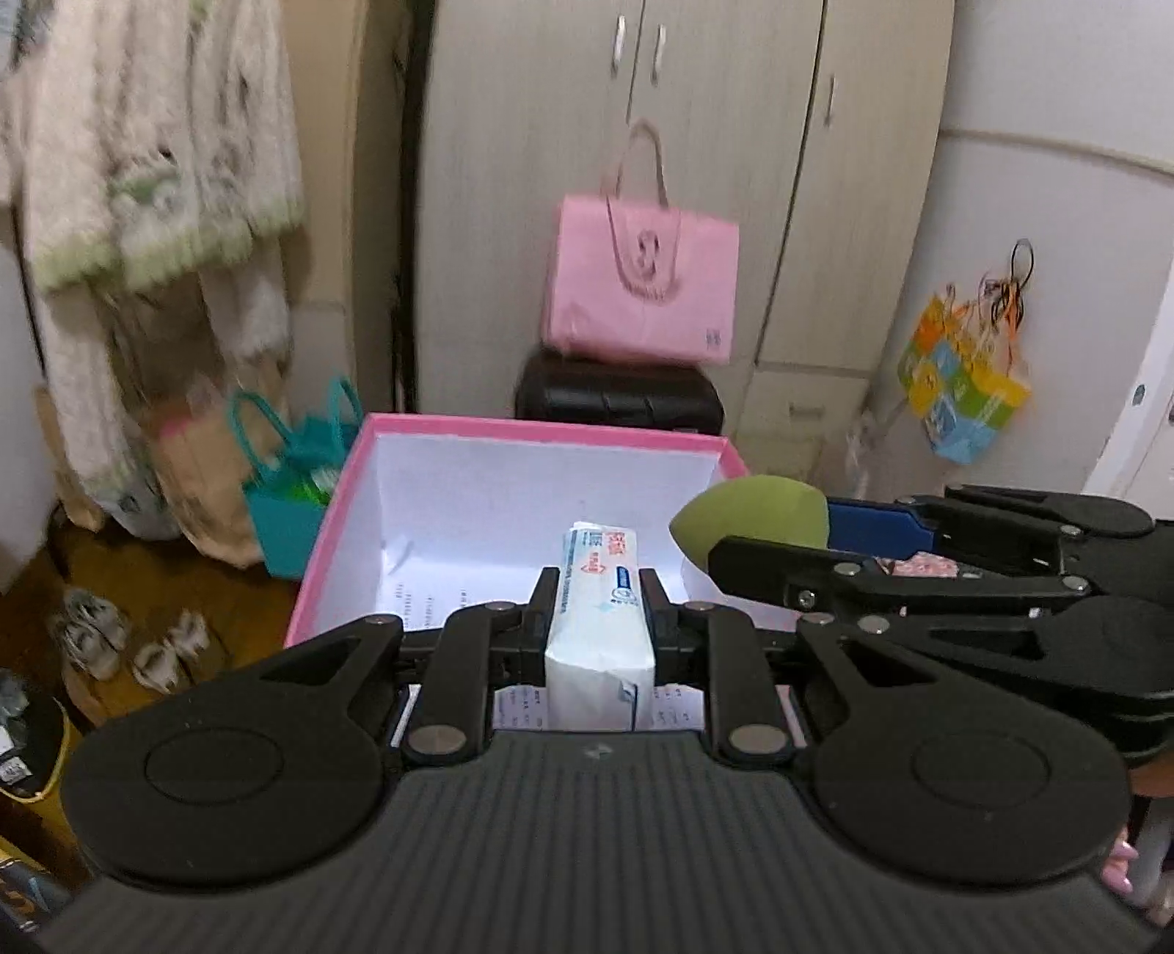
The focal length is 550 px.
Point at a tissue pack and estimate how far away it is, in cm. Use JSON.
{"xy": [599, 624], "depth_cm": 10.5}
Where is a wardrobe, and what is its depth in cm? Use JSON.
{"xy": [698, 147], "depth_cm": 87.0}
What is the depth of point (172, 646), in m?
0.80
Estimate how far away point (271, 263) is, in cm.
91.0
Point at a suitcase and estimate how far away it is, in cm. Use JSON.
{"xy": [621, 393], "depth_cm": 89.9}
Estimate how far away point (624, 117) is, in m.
0.82
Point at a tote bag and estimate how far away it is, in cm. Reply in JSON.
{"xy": [646, 294], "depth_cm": 88.6}
